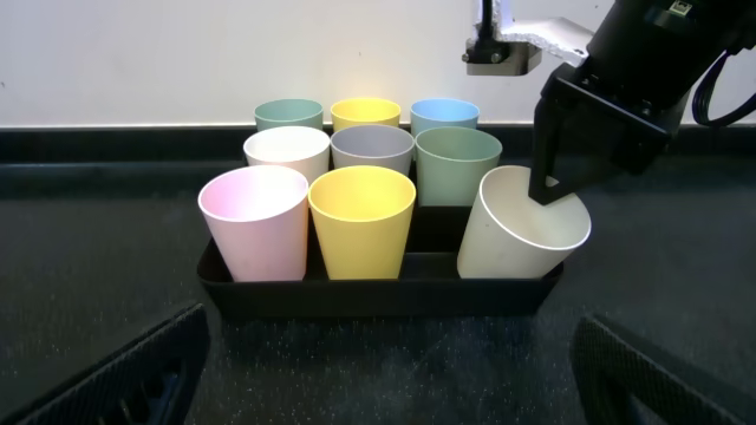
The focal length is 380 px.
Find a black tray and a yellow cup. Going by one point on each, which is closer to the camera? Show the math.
Black tray: pixel (429, 293), depth ~ 26.9 cm
Yellow cup: pixel (363, 194), depth ~ 30.5 cm
Depths: 26.9 < 30.5
Answer: black tray
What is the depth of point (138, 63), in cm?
43.7
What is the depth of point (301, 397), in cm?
23.4
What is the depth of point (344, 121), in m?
0.40
